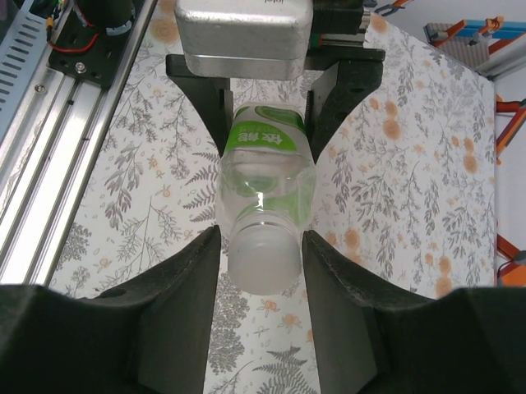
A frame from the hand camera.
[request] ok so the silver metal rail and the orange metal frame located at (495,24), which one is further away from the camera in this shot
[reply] orange metal frame
